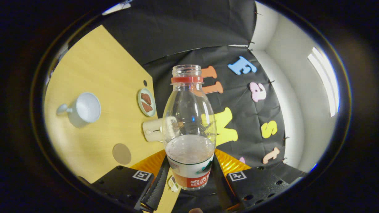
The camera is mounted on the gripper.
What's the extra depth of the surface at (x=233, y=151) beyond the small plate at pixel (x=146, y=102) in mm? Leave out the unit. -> 146
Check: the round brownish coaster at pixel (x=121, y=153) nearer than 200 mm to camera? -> no
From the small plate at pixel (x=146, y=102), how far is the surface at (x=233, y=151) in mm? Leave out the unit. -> 877
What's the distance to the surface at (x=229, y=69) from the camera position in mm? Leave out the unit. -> 1050
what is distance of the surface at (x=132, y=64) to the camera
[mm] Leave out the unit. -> 600
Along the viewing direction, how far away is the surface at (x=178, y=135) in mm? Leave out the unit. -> 91
